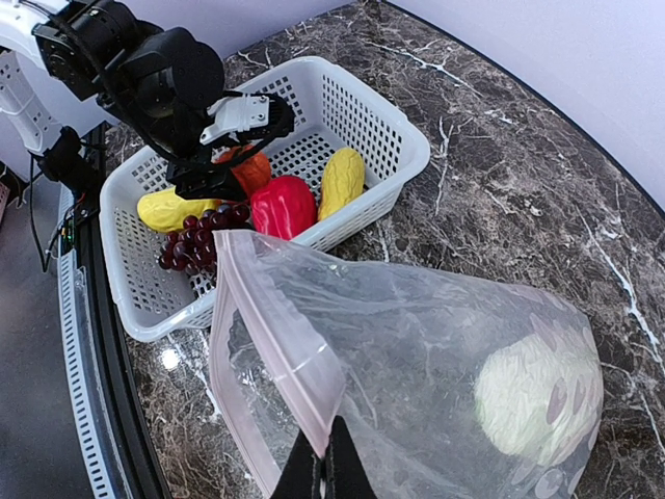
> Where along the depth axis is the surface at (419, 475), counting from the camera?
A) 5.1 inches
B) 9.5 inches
B
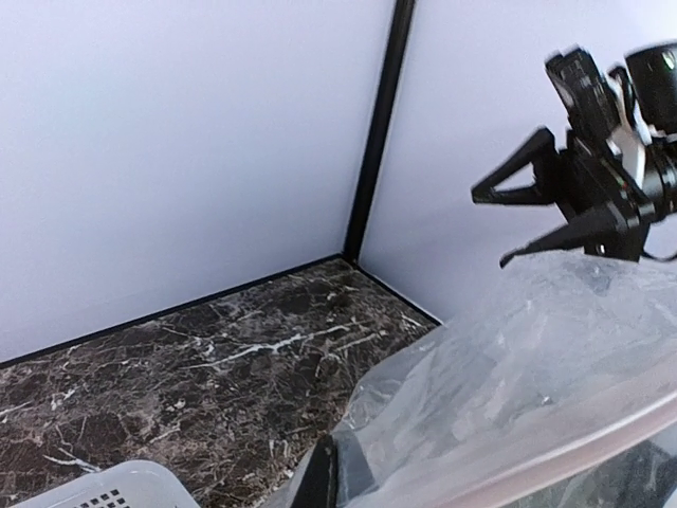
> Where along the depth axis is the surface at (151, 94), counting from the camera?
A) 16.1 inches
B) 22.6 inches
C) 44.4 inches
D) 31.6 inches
A
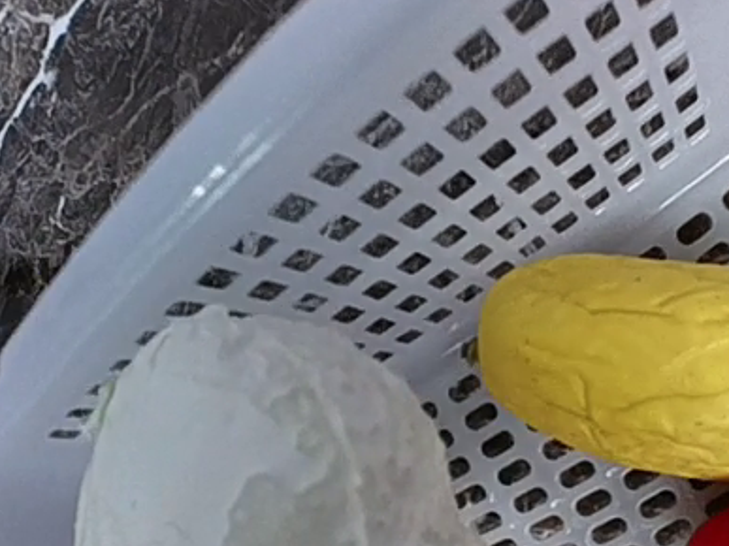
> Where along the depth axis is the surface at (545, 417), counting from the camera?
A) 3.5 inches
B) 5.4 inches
B
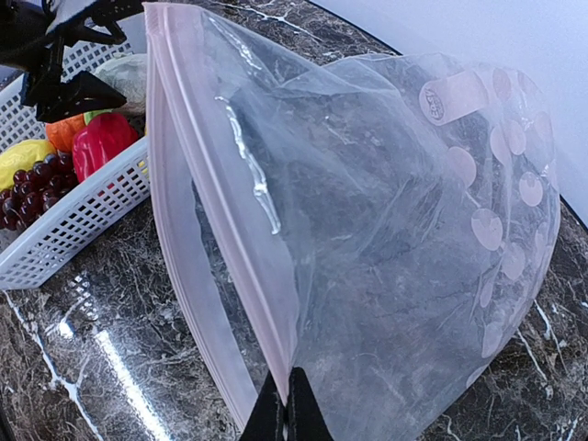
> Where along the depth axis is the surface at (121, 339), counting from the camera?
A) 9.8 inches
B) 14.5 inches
A
